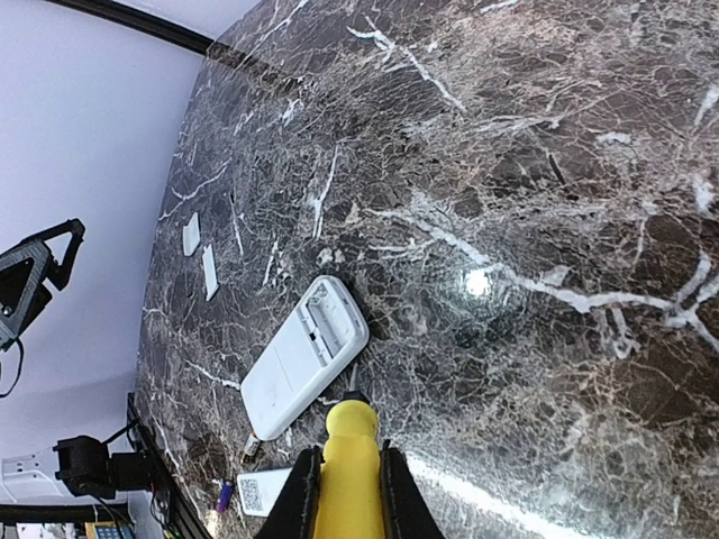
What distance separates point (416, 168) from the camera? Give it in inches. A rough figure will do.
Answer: about 9 inches
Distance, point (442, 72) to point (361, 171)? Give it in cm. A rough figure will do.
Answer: about 8 centimeters
